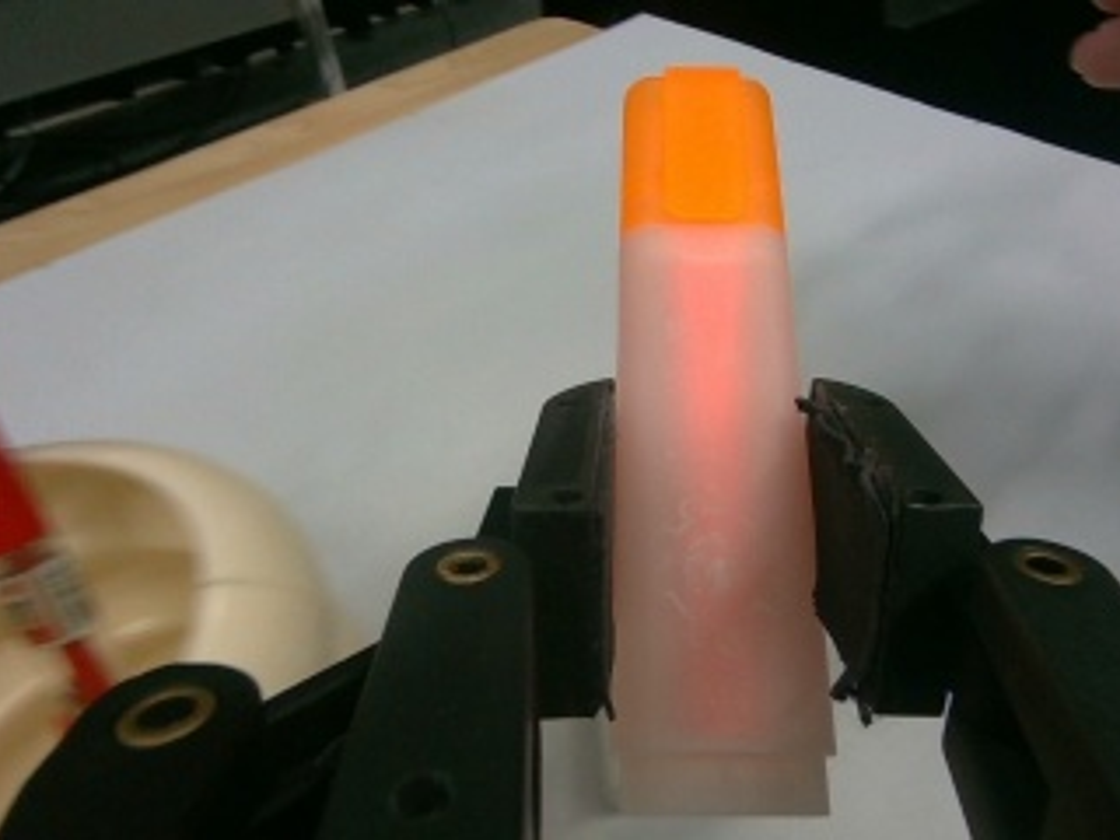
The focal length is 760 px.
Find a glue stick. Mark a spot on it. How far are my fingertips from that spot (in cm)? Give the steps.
Where the fingertips would meet: at (705, 471), depth ≈ 11.4 cm
Glue stick: at (719, 740), depth ≈ 7.9 cm
Forward = object depth - fingertip depth = 7.9 - 11.4 = -3.5 cm
Right of the fingertips ≈ -0.1 cm
Down from the fingertips ≈ 2.6 cm
Distance = √(forward² + right² + down²) = √((-3.5)² + (-0.1)² + 2.6²) = 4.4 cm
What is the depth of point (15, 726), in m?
0.153
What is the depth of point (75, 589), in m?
0.143
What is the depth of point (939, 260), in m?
0.337
